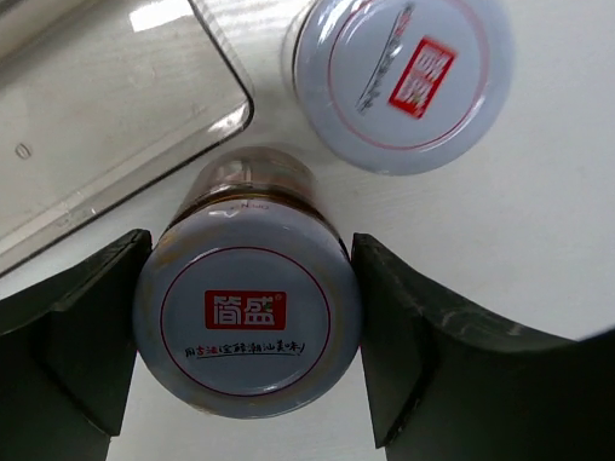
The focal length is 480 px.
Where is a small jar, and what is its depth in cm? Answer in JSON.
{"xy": [248, 299], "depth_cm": 11.1}
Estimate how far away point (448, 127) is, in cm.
13.6
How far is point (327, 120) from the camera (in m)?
0.136
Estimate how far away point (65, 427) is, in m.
0.087
